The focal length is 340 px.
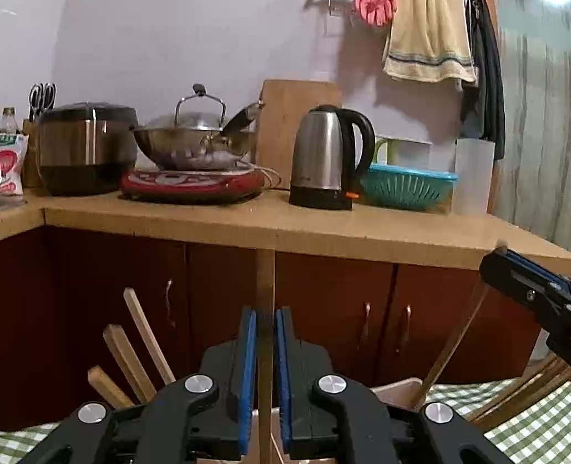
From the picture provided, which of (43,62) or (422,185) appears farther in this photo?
(43,62)

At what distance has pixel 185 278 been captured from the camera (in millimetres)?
595

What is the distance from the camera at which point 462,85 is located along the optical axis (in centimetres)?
90.7

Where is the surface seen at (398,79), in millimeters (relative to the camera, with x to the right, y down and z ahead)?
(353, -469, 945)

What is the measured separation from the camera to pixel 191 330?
0.621m

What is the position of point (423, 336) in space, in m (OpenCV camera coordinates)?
(0.254, 0.189, 0.571)

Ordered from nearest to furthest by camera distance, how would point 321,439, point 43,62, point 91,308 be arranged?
point 321,439, point 91,308, point 43,62

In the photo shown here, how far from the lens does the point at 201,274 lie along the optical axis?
0.590m

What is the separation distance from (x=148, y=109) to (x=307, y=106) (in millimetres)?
558

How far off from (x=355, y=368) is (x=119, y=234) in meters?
0.514

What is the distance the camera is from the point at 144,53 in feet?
3.440

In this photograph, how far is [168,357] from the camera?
25.26 inches

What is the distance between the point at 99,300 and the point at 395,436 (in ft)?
2.334

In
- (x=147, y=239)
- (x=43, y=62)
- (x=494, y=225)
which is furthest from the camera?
(x=43, y=62)

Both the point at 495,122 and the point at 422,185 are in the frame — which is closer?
the point at 422,185

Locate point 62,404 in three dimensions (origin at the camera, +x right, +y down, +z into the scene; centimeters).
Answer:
(-55.6, 43.8, 64.6)

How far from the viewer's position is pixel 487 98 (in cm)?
86.9

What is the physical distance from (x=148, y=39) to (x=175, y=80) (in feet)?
0.699

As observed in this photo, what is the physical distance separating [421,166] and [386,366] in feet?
1.747

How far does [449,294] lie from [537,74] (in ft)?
4.387

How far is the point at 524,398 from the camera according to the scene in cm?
16.2

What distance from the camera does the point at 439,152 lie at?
101.6cm

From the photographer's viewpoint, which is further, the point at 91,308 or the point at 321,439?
the point at 91,308
